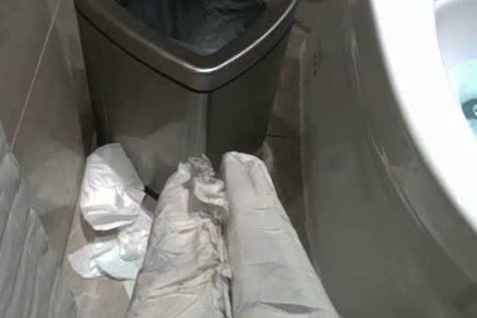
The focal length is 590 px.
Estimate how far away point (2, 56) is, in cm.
54.9
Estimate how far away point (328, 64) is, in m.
0.813
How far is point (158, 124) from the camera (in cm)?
73.4
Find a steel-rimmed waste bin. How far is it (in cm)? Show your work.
Location: (182, 7)
Edge pixels: (86, 68), (287, 33)
Size in the image = sqrt((287 - 86)^2 + (68 - 33)^2) = 204 px
Actual size ≈ 25.1 cm
Depth = focal length * actual size / size in the image = 590 * 25.1 / 204 = 72.6 cm
